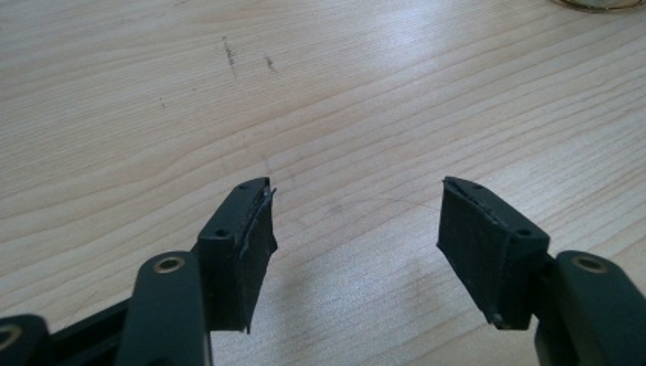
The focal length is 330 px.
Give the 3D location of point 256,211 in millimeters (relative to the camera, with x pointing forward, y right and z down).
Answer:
(84, -17, 7)

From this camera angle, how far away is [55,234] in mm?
143

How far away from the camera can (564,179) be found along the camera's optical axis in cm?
13.8

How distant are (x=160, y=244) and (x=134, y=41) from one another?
0.15 m

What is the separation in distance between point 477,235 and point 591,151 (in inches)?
4.17

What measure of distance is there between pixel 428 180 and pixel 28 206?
183 millimetres

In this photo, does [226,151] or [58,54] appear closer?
[226,151]

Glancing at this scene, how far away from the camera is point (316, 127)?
0.16m

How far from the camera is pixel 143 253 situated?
0.14m

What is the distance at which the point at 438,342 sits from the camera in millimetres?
111

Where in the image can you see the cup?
(602,3)

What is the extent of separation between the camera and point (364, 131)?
0.16 metres

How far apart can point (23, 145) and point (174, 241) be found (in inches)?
4.34

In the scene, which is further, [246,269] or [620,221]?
[620,221]

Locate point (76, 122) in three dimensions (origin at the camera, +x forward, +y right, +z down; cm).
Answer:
(17.8, -13.3, -3.2)

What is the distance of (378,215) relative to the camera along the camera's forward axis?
13.6cm

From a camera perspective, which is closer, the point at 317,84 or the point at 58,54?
the point at 317,84

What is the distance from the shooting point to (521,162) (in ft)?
0.47
